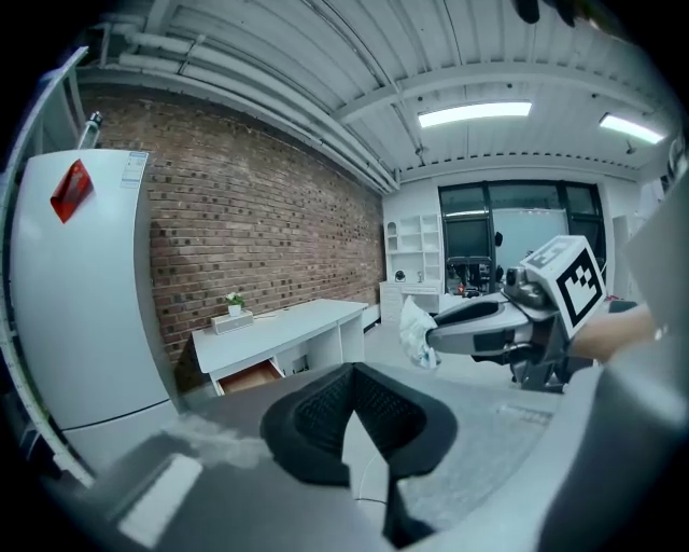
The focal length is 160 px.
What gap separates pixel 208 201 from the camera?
32.92 inches

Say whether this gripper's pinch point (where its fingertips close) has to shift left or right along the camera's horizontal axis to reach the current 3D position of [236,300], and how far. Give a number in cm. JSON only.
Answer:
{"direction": "left", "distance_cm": 72.0}

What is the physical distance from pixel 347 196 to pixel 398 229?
1.125 metres

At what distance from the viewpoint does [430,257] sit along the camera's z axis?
257.2cm

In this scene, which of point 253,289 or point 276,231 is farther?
point 276,231

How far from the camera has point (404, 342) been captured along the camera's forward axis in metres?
0.176

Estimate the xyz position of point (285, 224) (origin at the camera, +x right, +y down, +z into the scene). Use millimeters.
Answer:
(-581, -510, 1384)

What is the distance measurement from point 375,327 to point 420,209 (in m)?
2.296

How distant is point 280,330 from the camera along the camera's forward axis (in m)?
0.887

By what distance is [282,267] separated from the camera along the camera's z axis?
1368mm

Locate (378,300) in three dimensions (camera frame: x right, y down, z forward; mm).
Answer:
(533, 364, 2916)

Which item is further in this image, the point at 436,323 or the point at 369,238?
the point at 369,238

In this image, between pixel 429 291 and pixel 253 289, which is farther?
pixel 429 291

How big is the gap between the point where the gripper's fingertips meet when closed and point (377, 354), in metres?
1.900

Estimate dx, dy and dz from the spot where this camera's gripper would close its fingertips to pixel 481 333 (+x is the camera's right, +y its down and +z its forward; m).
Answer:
(0.115, -0.004, 0.012)

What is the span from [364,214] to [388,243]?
0.698m

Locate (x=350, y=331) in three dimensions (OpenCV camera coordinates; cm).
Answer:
(1.0, 45.1, 138.7)

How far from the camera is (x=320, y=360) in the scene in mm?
1318

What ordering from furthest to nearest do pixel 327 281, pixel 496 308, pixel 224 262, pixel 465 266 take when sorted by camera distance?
pixel 465 266 > pixel 327 281 > pixel 224 262 > pixel 496 308

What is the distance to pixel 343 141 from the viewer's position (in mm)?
1555

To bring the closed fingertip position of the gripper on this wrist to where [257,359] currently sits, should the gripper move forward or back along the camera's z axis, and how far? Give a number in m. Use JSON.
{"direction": "forward", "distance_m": 0.539}

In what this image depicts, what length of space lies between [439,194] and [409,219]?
2.844 feet

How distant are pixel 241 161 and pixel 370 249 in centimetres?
215.3

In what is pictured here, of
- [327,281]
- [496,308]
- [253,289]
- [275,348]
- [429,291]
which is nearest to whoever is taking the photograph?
[496,308]

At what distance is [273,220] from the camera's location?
1.282 metres

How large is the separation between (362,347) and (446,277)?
2338mm

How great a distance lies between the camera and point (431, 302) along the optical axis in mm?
2724
